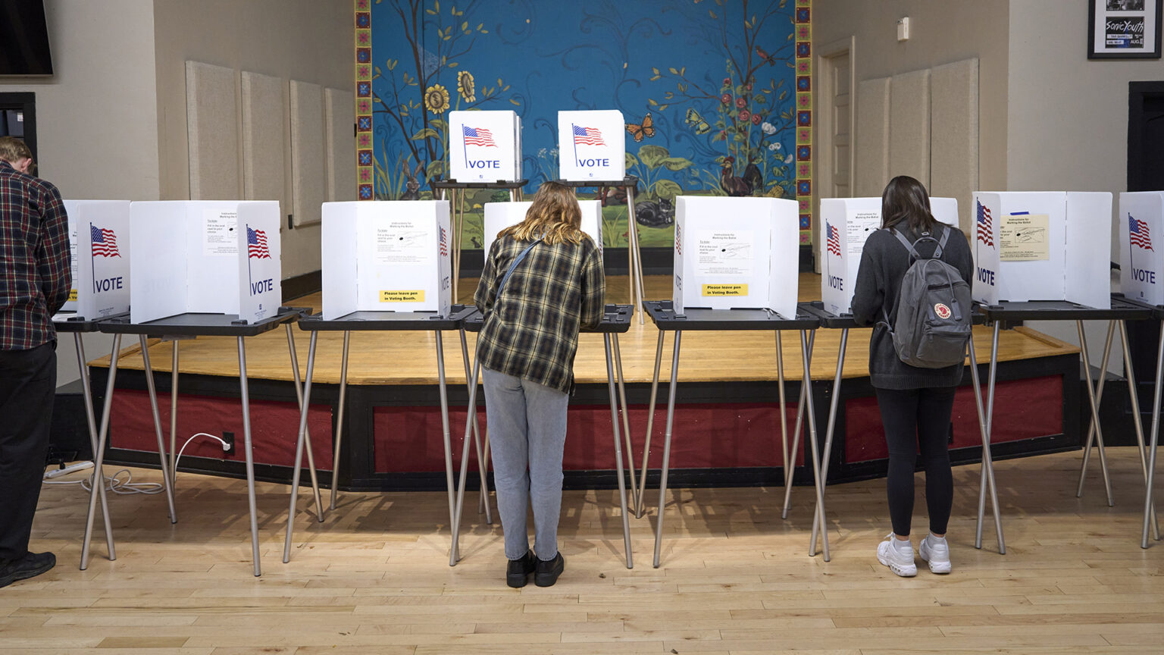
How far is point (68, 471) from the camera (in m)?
4.391
